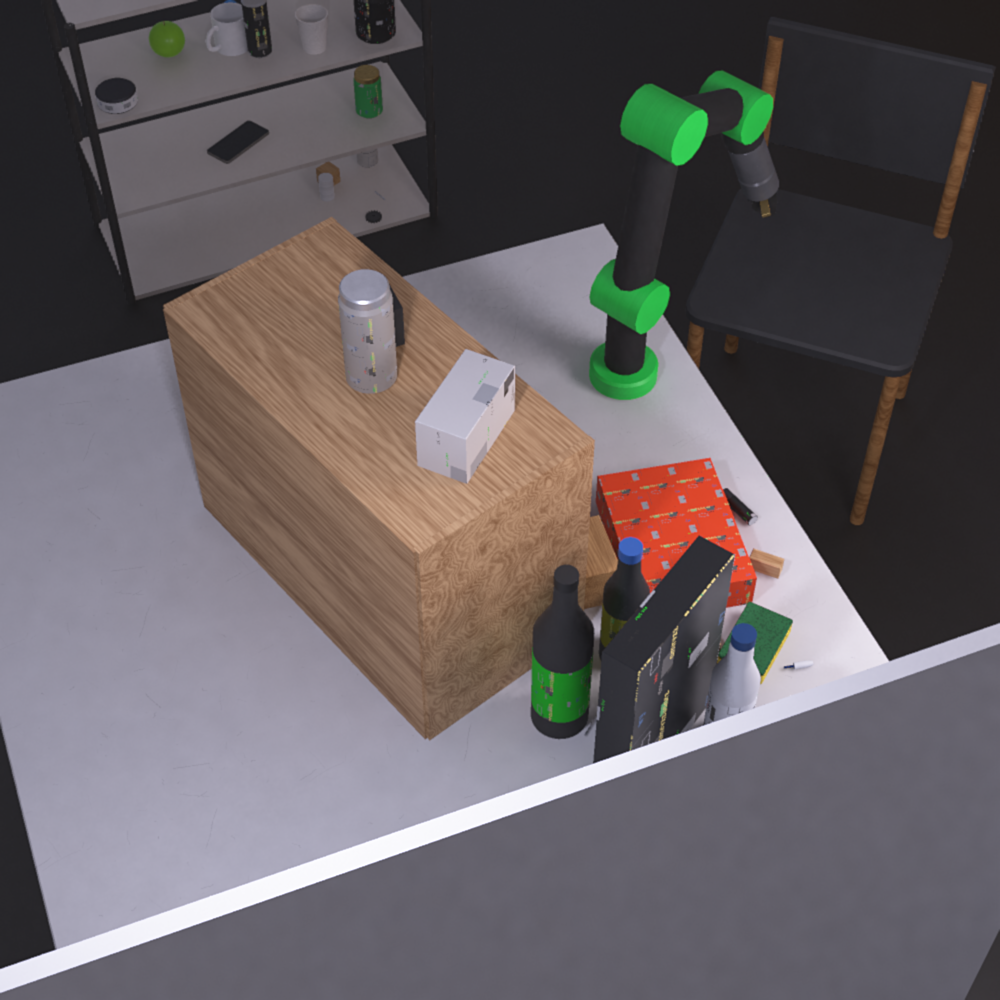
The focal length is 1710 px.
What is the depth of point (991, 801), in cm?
190.0
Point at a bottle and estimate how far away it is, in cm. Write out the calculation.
Location: (562, 661)
Edges: (532, 649), (592, 653)
Span in the image = sqrt((592 - 532)**2 + (653 - 649)**2) = 60 px
Actual span ~ 7.3 cm
Depth = focal length * actual span / span in the image = 1710 * 7.3 / 60 = 208.1 cm
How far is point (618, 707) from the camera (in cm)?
197.9
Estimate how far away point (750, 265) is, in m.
3.32
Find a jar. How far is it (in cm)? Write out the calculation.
Location: (367, 331)
Edges: (341, 334), (393, 328)
Span in the image = sqrt((393 - 341)**2 + (334 - 328)**2) = 52 px
Actual span ~ 6.1 cm
Depth = focal length * actual span / span in the image = 1710 * 6.1 / 52 = 200.6 cm
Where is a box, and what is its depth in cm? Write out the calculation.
Location: (465, 416)
Edges: (430, 469), (500, 361)
Span in the image = sqrt((500 - 430)**2 + (469 - 361)**2) = 129 px
Actual span ~ 15.1 cm
Depth = focal length * actual span / span in the image = 1710 * 15.1 / 129 = 200.2 cm
